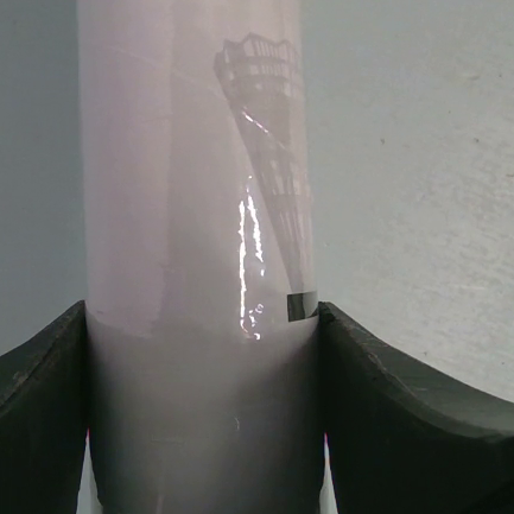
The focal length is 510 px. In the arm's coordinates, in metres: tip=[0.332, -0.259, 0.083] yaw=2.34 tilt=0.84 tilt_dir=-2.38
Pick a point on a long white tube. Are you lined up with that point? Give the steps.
Long white tube: pixel (205, 436)
Spot straight below the gripper: (208, 311)
Error right in the image ~ 0.000 m
Error up in the image ~ -0.019 m
Image right, in the arm's axes = (cos(yaw), sin(yaw)) = (cos(2.34), sin(2.34)) = (-0.696, 0.718)
Image up, in the arm's axes = (-sin(yaw), cos(yaw)) = (-0.718, -0.696)
Move = error right * image right + error up * image up = 0.000 * (-0.696, 0.718) + (-0.019) * (-0.718, -0.696) = (0.014, 0.013) m
Target = tip + move = (0.332, -0.259) + (0.014, 0.013) = (0.346, -0.246) m
Distance to move = sqrt(0.014**2 + 0.013**2) = 0.019 m
Lined up (within 0.02 m)? 0.019 < 0.02, so yes
